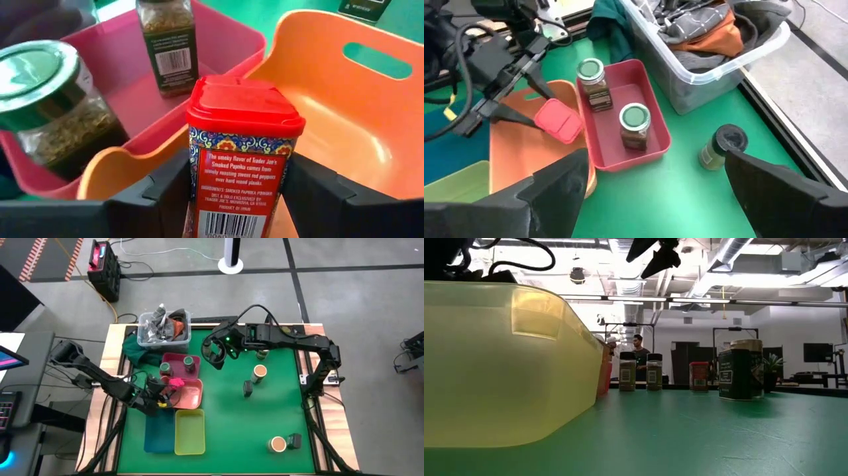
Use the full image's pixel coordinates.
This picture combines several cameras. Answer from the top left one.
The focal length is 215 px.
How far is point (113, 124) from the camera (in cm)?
11.7
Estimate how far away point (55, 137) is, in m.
0.094
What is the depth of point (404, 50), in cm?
14.1
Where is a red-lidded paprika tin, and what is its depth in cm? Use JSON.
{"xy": [241, 159], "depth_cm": 8.2}
